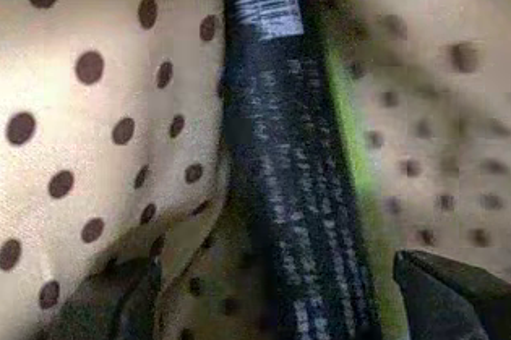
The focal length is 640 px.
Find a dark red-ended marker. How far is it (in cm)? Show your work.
Position in the image: (291, 238)
Endpoints: (248, 225), (356, 202)
Size in pixels = √((356 − 248)² + (225 − 202)²) = 110 px
Real size ≈ 2.0 cm
Distance from the camera = focal length × real size / size in pixels = 640 × 2.0 / 110 = 11.6 cm
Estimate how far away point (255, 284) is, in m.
0.131
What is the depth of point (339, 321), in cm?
11.2
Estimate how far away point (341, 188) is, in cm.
11.2
